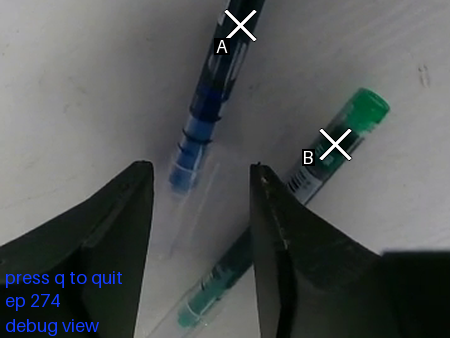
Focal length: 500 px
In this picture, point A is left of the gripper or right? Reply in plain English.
To reach point A, the hand has to go right.
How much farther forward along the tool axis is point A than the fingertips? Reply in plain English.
Ignoring sideways offset, point A is ahead of the fingertips along the gripper's pointing direction by 1.8 cm.
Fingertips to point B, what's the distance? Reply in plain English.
Point B is located 4.1 cm from the end effector's fingertips.
